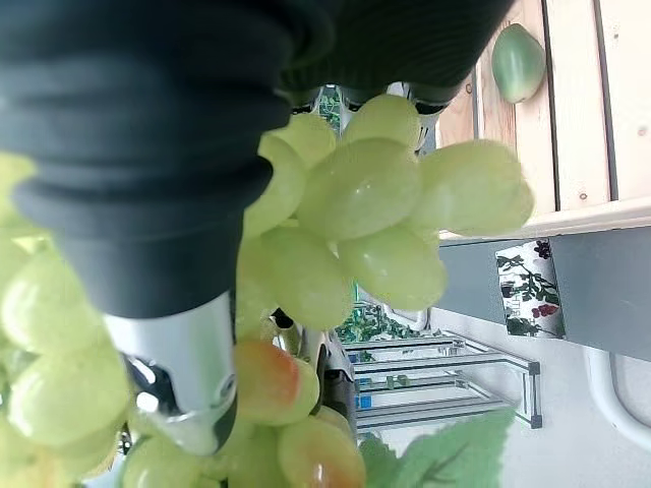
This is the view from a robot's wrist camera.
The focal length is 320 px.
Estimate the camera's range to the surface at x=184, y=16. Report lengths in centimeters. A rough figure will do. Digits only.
4
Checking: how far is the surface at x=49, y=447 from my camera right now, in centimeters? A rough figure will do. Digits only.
8
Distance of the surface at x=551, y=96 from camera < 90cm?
yes
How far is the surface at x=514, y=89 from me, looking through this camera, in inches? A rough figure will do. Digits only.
17
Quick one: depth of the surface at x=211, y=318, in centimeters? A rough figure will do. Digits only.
7
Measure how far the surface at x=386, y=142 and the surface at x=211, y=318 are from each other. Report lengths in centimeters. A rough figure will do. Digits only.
6
